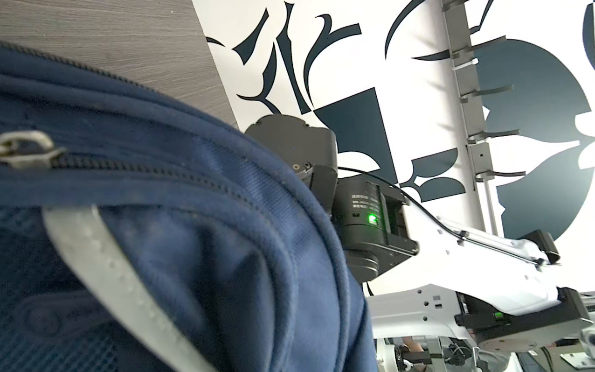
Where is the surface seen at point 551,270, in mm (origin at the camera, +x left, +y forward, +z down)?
(-233, 331, 76)

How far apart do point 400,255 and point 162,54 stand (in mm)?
474

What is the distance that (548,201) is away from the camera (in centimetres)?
71.0

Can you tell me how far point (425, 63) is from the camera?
674mm

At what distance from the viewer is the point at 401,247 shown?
10.13 inches

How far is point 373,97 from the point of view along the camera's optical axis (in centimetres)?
71.3

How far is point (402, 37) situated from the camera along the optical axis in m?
0.668

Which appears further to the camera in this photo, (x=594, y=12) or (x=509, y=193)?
(x=509, y=193)

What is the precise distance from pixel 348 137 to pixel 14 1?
0.616 m

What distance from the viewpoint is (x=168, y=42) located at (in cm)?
53.7

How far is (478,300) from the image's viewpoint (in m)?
0.389

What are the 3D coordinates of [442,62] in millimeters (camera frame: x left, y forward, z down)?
(-269, 668, -218)

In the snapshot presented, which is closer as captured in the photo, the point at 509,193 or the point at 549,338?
the point at 549,338

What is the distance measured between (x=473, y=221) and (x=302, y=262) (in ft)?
2.501

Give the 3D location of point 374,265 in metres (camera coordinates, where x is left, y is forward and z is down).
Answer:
(-0.057, 0.251, 0.058)

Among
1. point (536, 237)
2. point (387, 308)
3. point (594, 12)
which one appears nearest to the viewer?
point (536, 237)

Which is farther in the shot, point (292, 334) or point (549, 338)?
point (549, 338)

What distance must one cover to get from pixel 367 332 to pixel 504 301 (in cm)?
28.9

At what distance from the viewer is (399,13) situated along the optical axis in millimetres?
655

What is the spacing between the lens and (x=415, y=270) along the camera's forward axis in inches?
11.41

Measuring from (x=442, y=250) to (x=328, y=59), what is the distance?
1.724 feet

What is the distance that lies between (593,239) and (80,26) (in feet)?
3.160

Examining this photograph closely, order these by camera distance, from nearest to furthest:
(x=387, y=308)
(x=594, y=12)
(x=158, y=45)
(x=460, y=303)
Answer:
(x=460, y=303) → (x=387, y=308) → (x=158, y=45) → (x=594, y=12)
